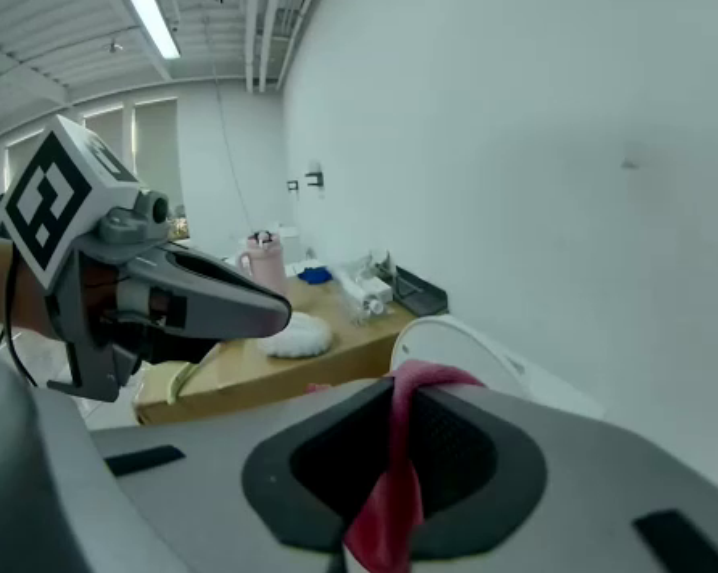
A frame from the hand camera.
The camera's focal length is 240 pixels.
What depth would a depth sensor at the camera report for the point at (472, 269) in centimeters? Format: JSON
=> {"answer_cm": 57.3}
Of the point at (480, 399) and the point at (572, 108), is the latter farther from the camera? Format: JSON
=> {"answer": true}
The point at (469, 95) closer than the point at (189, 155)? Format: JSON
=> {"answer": true}
